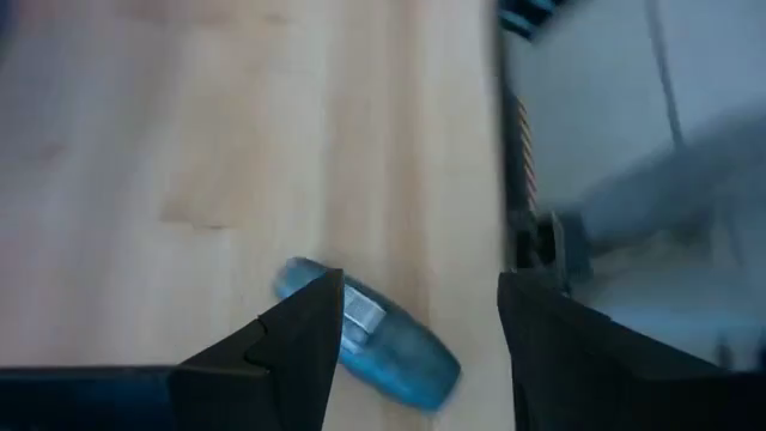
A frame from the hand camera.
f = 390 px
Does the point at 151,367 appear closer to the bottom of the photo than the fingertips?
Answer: yes
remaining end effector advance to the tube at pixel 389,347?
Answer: 66 mm
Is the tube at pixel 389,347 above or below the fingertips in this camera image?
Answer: below
